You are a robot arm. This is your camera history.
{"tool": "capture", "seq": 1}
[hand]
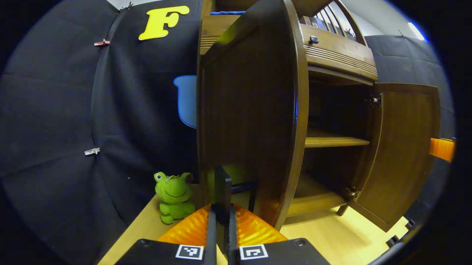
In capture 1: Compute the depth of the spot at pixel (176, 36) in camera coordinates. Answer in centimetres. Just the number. 51.9
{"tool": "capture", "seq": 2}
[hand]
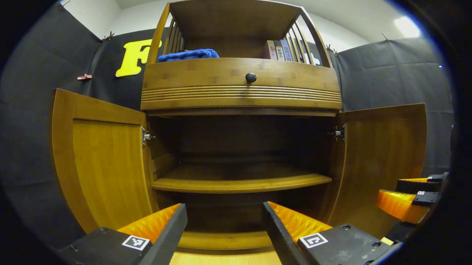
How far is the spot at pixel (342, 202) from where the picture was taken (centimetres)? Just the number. 32.2
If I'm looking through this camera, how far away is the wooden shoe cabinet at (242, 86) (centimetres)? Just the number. 37.0
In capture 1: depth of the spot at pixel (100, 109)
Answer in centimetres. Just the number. 52.2
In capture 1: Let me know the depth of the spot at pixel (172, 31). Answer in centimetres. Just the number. 51.1
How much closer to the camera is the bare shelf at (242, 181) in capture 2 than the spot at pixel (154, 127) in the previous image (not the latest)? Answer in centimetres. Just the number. 12.6
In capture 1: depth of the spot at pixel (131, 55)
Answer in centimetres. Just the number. 50.5
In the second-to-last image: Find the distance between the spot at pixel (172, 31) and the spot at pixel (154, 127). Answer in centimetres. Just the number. 50.2
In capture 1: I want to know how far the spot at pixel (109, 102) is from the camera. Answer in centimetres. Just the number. 52.8
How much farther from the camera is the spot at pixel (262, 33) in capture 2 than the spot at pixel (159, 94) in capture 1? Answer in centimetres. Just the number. 14.2
